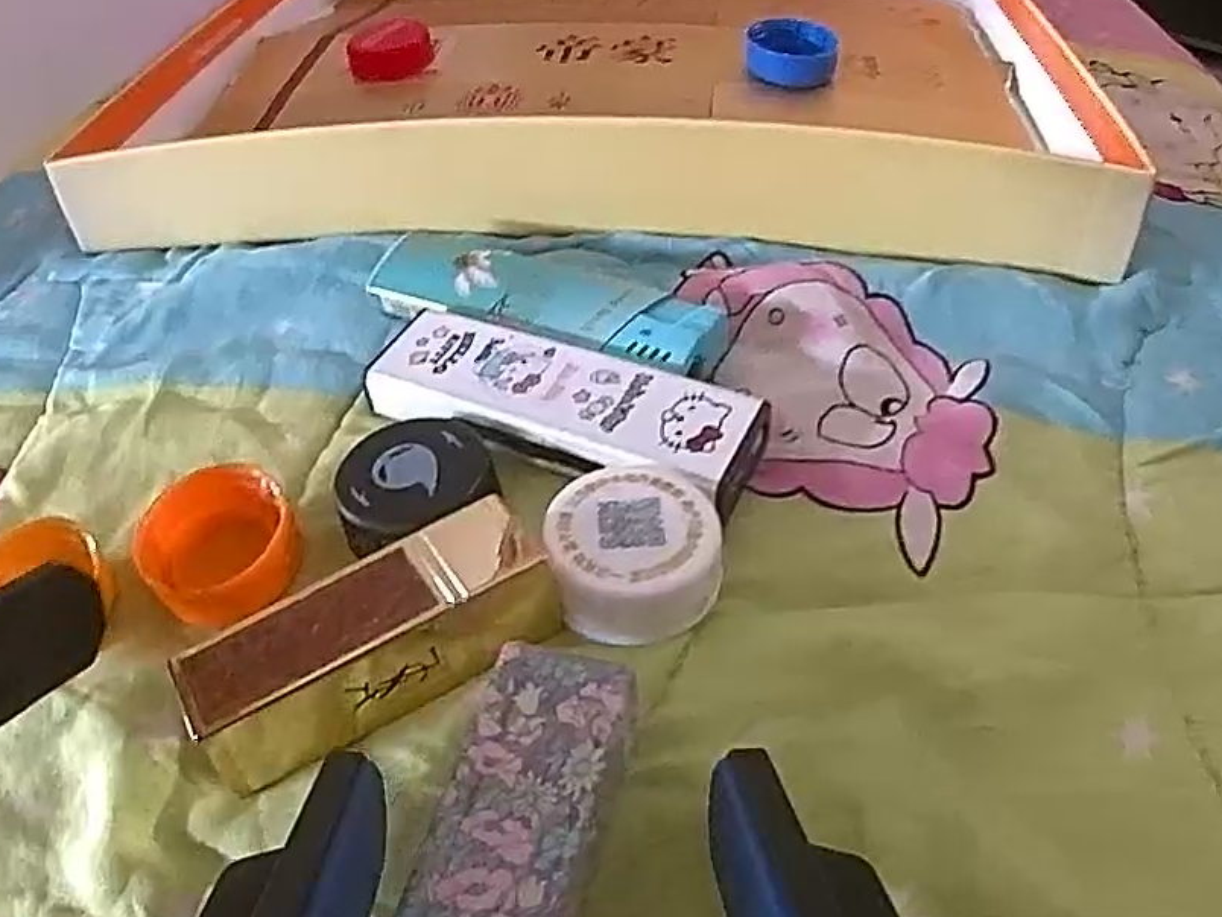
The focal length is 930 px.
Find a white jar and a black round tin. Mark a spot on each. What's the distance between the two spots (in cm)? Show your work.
White jar: at (637, 552), depth: about 14.7 cm
Black round tin: at (417, 484), depth: about 16.2 cm
Gap across the image: about 3.9 cm
Depth gap = 16.2 - 14.7 = 1.5 cm
Straight-line distance = sqrt(gap across the image^2 + depth gap^2) = sqrt(3.9^2 + 1.5^2) = 4.2 cm
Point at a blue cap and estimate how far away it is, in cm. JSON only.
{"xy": [789, 53], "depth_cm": 28.0}
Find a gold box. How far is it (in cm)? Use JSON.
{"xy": [368, 666], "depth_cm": 13.6}
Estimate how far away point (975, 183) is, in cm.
19.1
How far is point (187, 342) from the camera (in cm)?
21.4
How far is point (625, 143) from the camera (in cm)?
20.2
